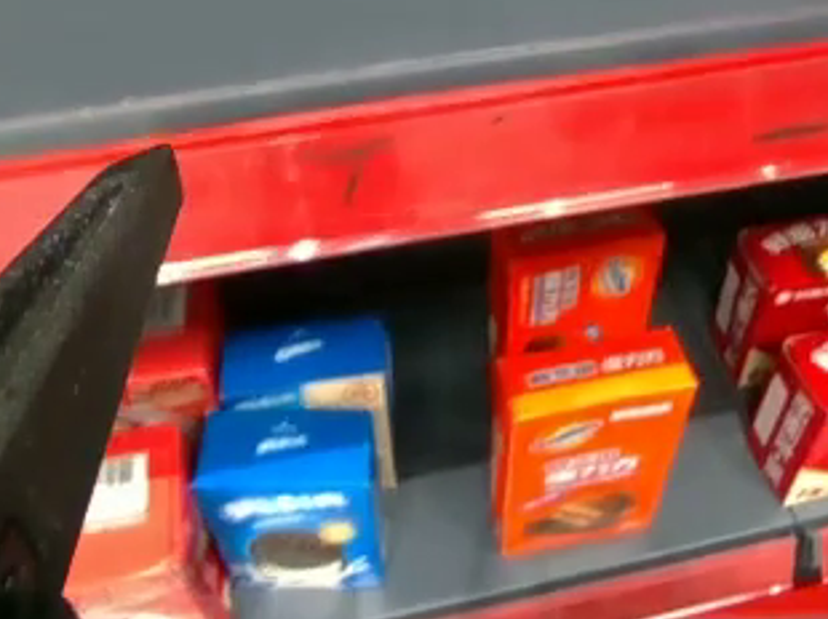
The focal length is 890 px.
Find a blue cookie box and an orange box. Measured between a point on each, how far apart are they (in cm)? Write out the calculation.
Blue cookie box: at (284, 478), depth ≈ 46.3 cm
Orange box: at (594, 401), depth ≈ 44.3 cm
Difference in the image plane ≈ 16.4 cm
Depth difference = 46.3 - 44.3 = 2.0 cm
Distance = sqrt(difference in the image plane^2 + depth difference^2) = sqrt(16.4^2 + 2.0^2) = 16.5 cm
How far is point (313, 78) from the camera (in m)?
0.233
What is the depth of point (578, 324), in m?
0.558
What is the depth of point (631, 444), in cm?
48.5
